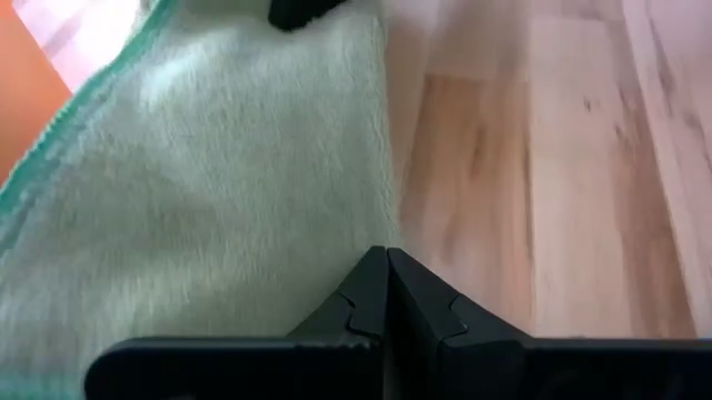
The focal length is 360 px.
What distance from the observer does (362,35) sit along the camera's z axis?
0.14 meters

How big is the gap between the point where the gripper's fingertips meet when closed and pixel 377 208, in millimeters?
18

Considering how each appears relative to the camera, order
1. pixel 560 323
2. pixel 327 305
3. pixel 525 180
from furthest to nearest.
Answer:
pixel 525 180 > pixel 560 323 > pixel 327 305

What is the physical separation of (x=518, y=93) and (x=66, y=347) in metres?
0.17

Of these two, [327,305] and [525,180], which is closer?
[327,305]

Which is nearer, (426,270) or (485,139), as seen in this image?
(426,270)

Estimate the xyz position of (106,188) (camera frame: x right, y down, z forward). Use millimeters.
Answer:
(-84, -5, 119)

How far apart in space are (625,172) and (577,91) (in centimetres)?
3.8

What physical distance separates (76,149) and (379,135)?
10.6 cm

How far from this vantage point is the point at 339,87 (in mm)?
132

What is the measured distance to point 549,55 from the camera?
148mm

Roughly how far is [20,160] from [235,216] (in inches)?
3.17

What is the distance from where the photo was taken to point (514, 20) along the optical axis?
159 millimetres

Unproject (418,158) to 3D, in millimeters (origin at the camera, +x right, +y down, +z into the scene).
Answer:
(21, -16, 125)

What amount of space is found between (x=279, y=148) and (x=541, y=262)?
9.1 cm

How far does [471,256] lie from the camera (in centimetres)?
10.7

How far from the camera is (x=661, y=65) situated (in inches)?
5.61

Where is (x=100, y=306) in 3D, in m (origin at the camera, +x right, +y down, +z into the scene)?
(-0.075, 0.030, 0.103)

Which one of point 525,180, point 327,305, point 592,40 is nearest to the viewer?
point 327,305

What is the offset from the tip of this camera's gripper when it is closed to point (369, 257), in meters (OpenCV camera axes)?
(-0.007, -0.005, -0.013)

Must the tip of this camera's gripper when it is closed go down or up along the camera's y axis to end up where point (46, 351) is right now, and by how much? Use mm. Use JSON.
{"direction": "down", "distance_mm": 22}

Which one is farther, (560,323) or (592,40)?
(592,40)

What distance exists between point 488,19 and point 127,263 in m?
0.17

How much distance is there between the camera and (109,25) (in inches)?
6.75

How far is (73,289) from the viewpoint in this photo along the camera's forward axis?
105 mm

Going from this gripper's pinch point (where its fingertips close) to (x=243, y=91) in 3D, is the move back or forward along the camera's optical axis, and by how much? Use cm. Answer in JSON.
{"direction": "forward", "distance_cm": 2.6}

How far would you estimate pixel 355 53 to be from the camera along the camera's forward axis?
0.14m
